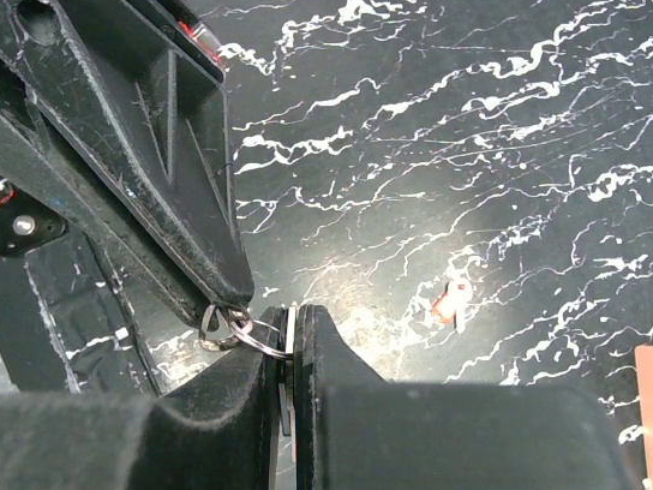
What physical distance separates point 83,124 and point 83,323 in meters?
0.407

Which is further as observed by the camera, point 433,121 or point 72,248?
point 433,121

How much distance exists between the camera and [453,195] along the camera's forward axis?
1.692 feet

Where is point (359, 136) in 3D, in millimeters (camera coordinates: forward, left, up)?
(516, -36, 117)

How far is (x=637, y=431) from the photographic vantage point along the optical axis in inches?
19.48

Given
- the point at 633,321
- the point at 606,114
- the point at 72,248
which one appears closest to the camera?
the point at 72,248

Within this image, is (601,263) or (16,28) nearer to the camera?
(16,28)

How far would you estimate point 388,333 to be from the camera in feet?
1.590

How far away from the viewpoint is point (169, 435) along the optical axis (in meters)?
0.037

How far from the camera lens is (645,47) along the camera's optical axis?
0.571 m

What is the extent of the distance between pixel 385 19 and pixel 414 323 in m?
0.341

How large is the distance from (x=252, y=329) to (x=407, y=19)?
20.43 inches

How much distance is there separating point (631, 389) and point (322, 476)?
0.586m

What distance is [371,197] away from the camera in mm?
506

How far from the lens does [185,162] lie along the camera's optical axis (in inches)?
5.37

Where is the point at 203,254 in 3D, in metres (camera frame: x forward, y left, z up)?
(0.117, 0.031, -0.002)

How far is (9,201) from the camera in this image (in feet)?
1.509
